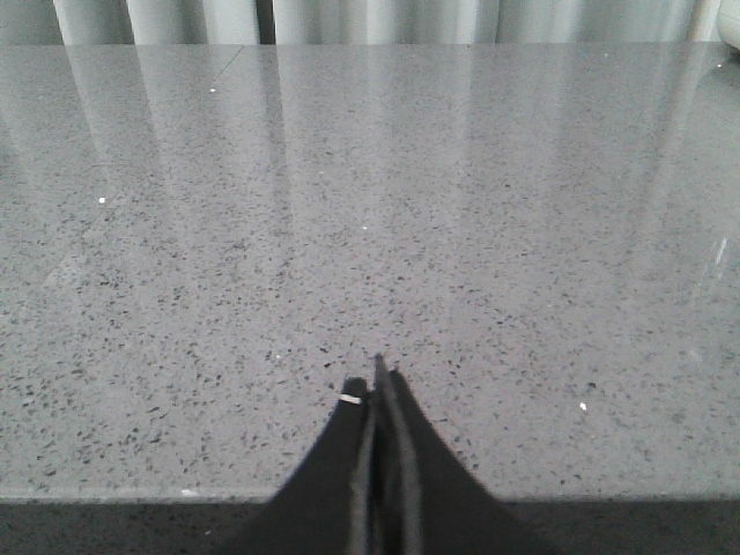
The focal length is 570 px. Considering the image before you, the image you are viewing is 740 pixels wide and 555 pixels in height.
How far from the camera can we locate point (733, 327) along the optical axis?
234 millimetres

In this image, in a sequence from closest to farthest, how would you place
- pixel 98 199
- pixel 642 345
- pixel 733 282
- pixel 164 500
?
pixel 164 500, pixel 642 345, pixel 733 282, pixel 98 199

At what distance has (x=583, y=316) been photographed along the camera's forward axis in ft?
0.787

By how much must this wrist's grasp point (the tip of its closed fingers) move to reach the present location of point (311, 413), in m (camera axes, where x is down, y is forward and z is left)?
(0.019, 0.078, 0.022)

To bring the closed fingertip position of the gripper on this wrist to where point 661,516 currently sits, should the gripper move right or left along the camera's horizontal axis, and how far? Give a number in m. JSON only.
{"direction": "right", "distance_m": 0.084}

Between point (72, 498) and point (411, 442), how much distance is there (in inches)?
5.13

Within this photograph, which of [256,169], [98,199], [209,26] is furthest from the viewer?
[209,26]

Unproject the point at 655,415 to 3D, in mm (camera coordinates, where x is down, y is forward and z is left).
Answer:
(51, 194, -97)

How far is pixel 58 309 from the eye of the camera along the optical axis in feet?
0.805

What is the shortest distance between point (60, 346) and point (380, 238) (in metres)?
0.153

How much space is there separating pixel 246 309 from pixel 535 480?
0.436 ft

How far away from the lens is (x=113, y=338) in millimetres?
229

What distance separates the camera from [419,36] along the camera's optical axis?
727mm

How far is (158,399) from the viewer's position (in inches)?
7.90

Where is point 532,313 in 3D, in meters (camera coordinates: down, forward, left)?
(0.021, 0.241, -0.070)

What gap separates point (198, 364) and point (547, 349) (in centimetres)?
13.4

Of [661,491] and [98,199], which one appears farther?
[98,199]

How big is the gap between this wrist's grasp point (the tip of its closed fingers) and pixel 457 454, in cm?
7.5

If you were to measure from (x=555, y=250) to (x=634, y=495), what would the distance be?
0.140m

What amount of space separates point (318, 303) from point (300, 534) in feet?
0.605

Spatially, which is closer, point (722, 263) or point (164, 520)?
point (164, 520)

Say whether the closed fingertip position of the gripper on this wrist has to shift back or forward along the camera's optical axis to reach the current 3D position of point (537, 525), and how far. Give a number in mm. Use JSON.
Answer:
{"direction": "forward", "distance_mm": 54}

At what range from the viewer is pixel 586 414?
194 mm

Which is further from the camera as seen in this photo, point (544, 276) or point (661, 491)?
point (544, 276)

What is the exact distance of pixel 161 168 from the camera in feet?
1.233

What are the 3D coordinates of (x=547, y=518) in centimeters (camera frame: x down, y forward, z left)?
(7.5, 17.0, -5.4)

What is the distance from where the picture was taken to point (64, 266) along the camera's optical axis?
27.4 centimetres
